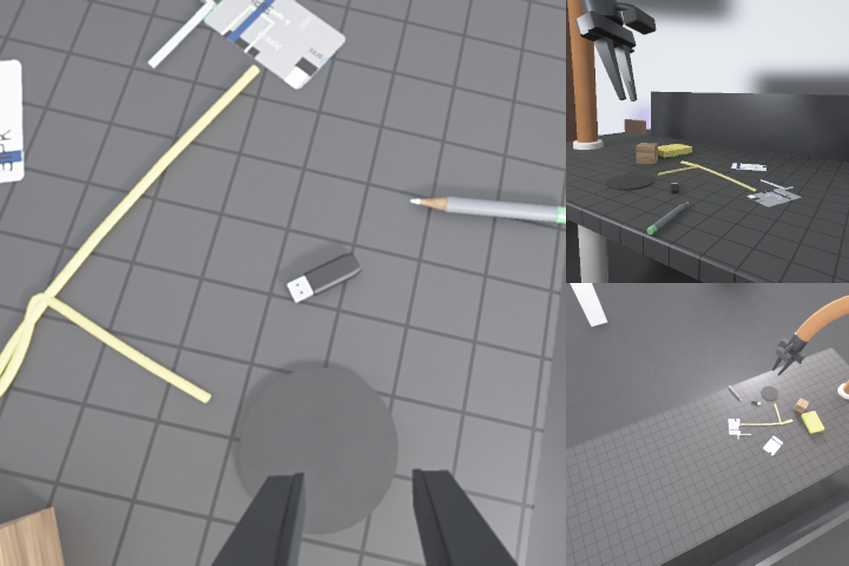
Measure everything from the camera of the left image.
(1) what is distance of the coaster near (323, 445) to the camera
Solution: The coaster near (323, 445) sits about 271 mm away.
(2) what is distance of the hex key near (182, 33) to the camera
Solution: The hex key near (182, 33) sits about 338 mm away.
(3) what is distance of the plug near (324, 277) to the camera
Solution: The plug near (324, 277) sits about 288 mm away.
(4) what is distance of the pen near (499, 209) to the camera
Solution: The pen near (499, 209) sits about 287 mm away.
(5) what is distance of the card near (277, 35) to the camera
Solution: The card near (277, 35) sits about 337 mm away.
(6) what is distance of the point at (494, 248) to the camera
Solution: The point at (494, 248) sits about 291 mm away.
